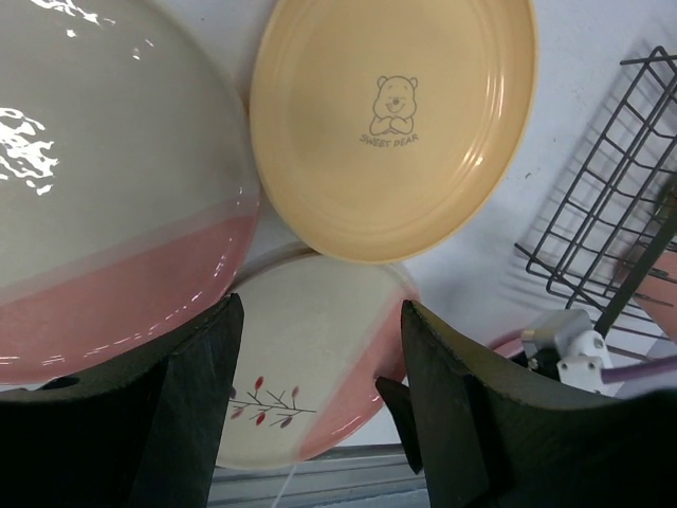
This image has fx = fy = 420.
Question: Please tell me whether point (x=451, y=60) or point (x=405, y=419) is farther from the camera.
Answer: point (x=405, y=419)

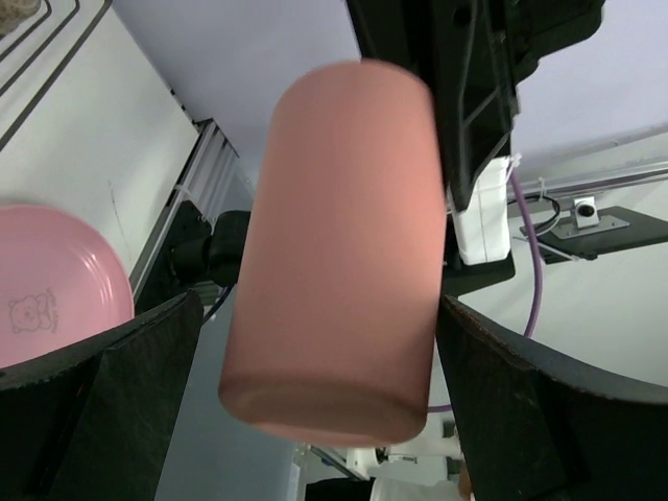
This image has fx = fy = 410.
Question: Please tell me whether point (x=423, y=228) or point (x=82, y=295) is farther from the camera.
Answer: point (x=82, y=295)

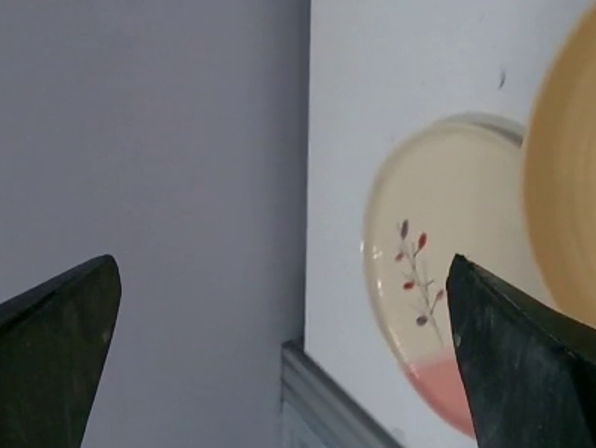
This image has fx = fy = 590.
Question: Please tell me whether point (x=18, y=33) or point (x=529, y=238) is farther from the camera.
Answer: point (x=18, y=33)

